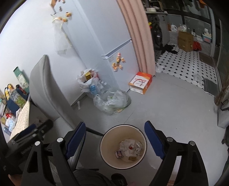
distance from the white fridge at column 106, row 36 to the small printed wrapper at column 118, row 154 is roughly 928 millimetres
A straight line from the orange-and-white carton at column 141, row 83 to the grey floor at column 171, row 114 would be 511 millimetres long.
Depth-wise, of the grey floor at column 171, row 114 and the grey chair at column 47, row 91, the nearer is the grey chair.
Looking at the point at column 77, row 102 and the pink curtain at column 137, row 33, the camera sits closer to the pink curtain at column 137, row 33.
